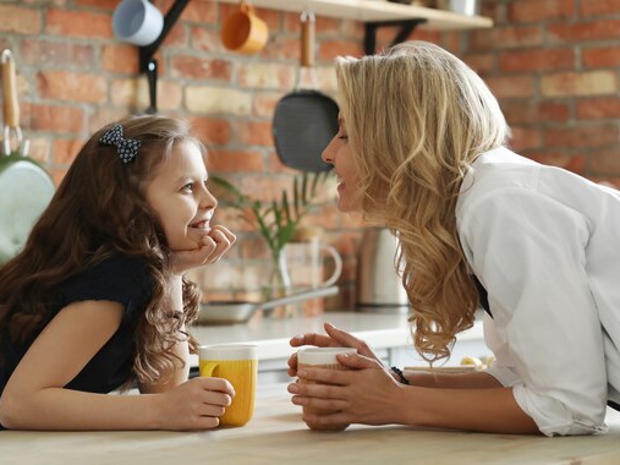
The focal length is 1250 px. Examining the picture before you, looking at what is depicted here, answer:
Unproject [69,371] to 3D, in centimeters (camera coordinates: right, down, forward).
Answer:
(-32, 18, 164)

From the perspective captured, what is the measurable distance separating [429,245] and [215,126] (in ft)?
6.46

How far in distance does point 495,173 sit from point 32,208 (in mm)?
1681

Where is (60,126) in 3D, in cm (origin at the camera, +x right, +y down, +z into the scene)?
(-62, -26, 312)

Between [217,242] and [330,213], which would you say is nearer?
[217,242]

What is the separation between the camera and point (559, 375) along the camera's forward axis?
1.49 m

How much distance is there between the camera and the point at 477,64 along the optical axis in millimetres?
4157

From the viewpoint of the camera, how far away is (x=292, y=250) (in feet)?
11.8

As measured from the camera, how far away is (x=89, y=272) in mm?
1756

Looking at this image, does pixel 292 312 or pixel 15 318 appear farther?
pixel 292 312

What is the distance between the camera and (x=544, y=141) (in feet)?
13.2

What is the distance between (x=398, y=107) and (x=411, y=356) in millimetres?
1579

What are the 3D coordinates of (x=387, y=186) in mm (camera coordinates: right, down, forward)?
(103, -61, 1661)

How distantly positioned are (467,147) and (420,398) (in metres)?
0.33

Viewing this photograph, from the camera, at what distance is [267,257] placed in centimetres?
361

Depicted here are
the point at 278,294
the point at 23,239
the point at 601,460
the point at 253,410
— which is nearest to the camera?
the point at 601,460

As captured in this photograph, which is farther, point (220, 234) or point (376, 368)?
point (220, 234)

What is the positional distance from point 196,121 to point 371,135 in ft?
6.01

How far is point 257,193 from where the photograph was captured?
360 centimetres

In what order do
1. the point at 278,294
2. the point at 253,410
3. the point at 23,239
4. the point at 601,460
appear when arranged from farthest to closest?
the point at 278,294 > the point at 23,239 > the point at 253,410 > the point at 601,460

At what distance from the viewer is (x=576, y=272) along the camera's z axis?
1.49 metres

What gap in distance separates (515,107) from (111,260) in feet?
8.31

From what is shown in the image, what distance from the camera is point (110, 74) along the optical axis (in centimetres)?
323
